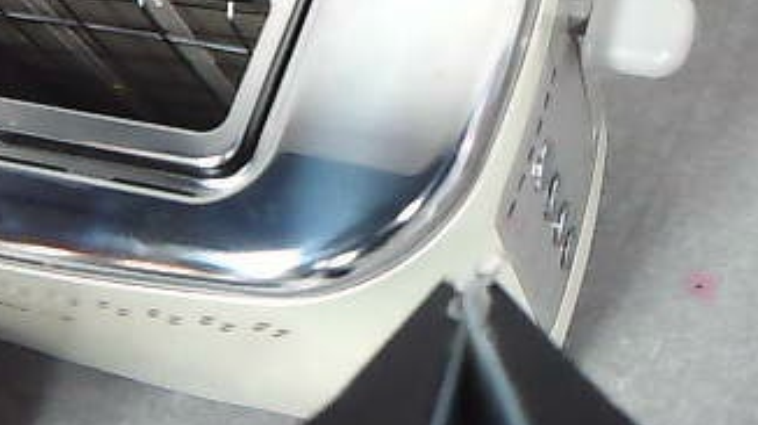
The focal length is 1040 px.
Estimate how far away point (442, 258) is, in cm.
22.9
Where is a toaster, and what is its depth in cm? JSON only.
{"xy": [166, 38], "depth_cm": 28.1}
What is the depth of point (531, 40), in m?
0.238
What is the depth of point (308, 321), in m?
0.231
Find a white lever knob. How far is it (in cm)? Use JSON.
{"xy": [640, 31], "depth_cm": 27.9}
